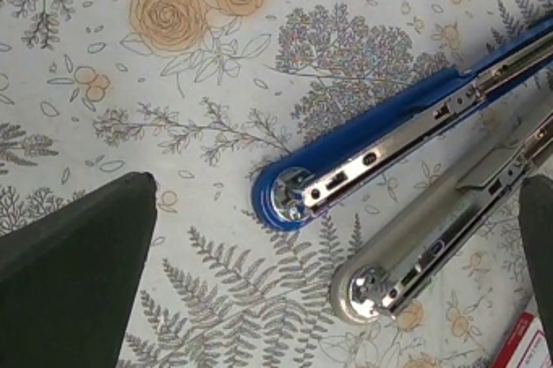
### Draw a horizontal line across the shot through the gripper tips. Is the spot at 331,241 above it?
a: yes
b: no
b

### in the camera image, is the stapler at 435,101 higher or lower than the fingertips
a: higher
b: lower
a

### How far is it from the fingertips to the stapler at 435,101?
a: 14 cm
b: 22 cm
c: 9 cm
b

